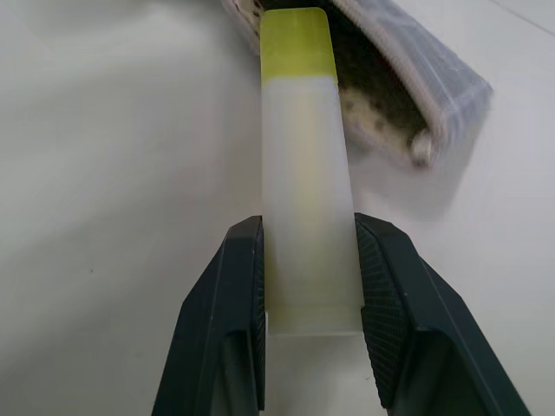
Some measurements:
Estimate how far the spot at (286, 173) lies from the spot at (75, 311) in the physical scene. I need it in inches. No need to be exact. 3 inches
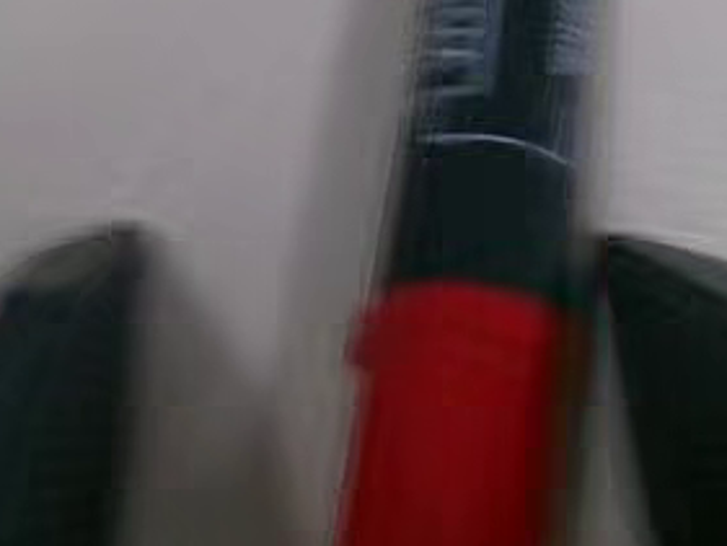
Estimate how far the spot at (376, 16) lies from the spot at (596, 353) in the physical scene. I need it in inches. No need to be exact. 2 inches
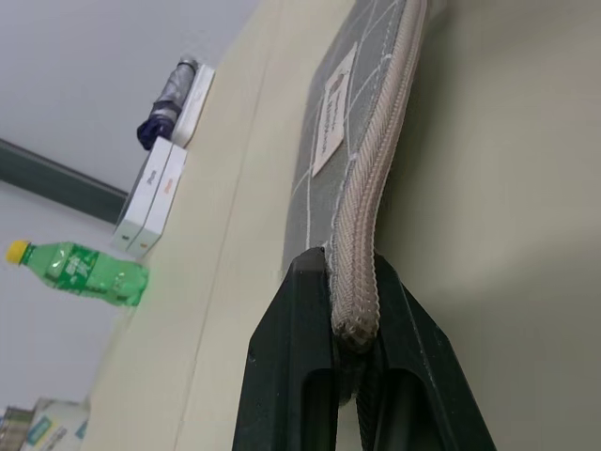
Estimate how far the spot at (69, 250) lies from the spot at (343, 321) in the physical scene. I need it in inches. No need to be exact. 18 inches
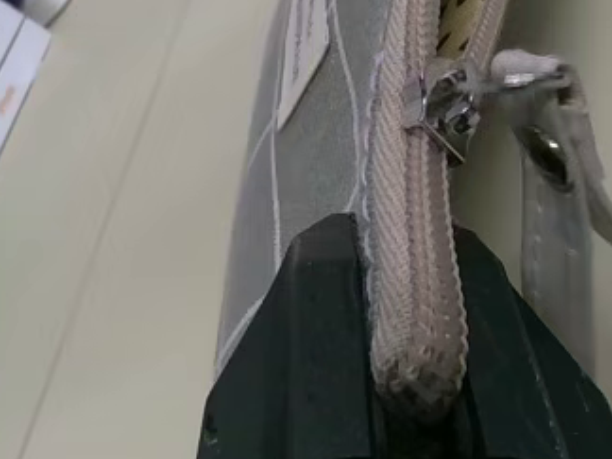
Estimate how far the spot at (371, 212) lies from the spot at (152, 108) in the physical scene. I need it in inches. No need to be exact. 11 inches
